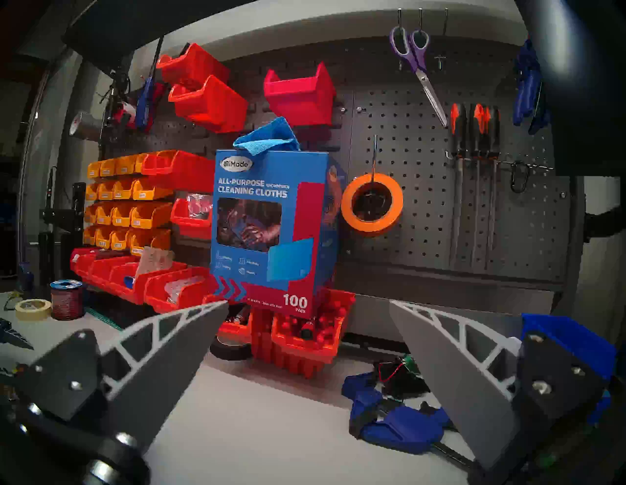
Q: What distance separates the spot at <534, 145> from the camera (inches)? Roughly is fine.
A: Its depth is about 15 in.
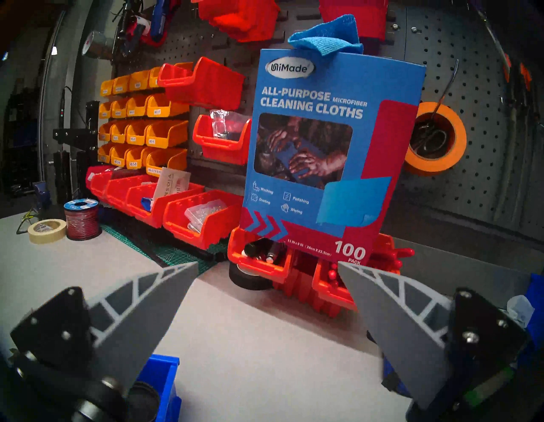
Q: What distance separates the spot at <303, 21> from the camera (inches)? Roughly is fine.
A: Its depth is about 14 in.
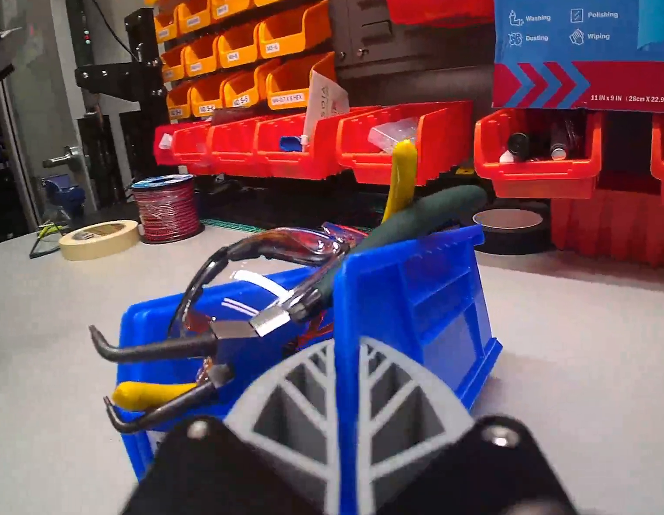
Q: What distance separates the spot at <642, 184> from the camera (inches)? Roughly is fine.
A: Its depth is about 14 in.
